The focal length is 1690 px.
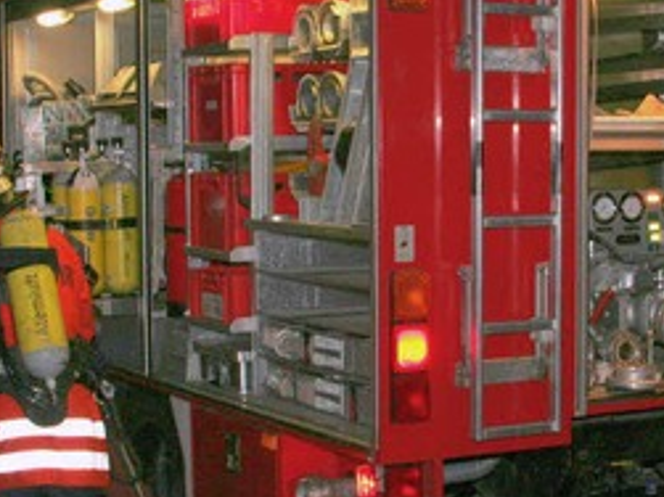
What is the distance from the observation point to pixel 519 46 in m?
5.19

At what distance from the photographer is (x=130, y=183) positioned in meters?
7.61

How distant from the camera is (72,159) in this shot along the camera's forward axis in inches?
326

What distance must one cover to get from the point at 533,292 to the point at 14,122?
13.1 ft

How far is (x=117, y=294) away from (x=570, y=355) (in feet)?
9.52

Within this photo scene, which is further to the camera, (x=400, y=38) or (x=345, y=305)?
(x=345, y=305)

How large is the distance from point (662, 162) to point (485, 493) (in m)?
2.07

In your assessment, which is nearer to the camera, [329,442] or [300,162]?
[329,442]

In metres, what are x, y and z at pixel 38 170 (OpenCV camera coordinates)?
(-1.39, -0.37, 8.13)

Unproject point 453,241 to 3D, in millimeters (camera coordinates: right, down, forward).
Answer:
(369, -20, 5111)

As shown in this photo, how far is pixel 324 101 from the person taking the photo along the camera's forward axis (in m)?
5.89

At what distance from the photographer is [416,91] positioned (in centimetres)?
504

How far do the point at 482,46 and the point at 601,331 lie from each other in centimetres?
131

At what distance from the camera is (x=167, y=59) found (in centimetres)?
719

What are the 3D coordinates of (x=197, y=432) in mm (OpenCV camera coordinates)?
(-489, 669, 6165)

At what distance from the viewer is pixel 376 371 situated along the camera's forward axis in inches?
197

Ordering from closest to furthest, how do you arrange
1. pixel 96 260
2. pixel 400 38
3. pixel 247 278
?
pixel 400 38 < pixel 247 278 < pixel 96 260

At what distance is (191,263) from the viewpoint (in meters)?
6.56

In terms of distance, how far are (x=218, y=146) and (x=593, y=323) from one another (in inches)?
60.0

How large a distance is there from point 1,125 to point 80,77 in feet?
1.62

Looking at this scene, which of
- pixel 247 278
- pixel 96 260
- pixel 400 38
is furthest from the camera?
pixel 96 260

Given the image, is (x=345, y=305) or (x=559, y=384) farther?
(x=345, y=305)

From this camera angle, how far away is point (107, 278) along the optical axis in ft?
24.9
